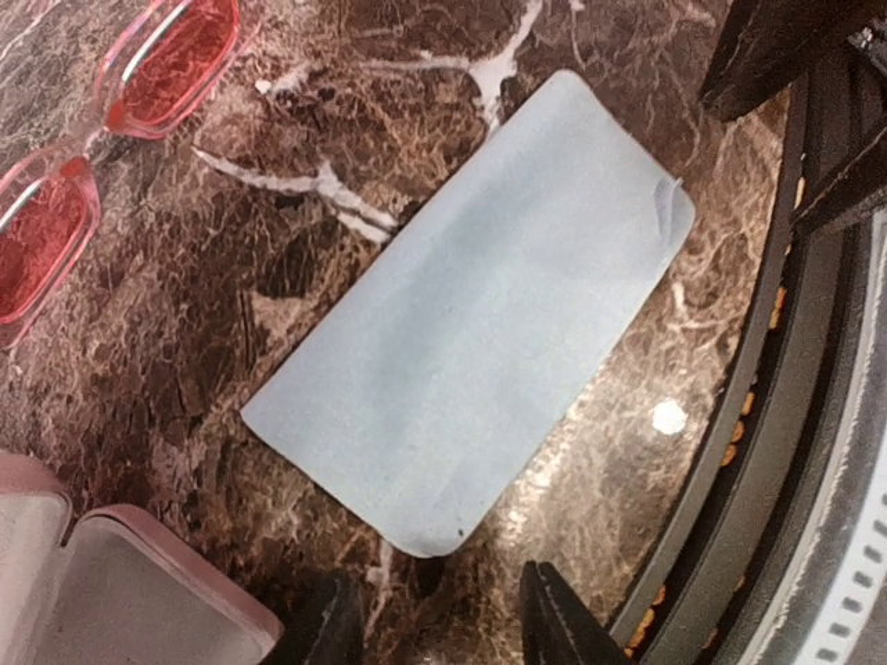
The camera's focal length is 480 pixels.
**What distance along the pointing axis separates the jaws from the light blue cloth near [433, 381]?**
Looks like 44 mm.

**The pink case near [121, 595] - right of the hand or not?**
No

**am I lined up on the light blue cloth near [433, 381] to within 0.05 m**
Yes

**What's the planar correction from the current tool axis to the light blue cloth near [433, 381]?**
Move the gripper 2 mm to the left and 26 mm up.

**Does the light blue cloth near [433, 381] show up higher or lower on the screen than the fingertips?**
The light blue cloth near [433, 381] is higher in the frame.

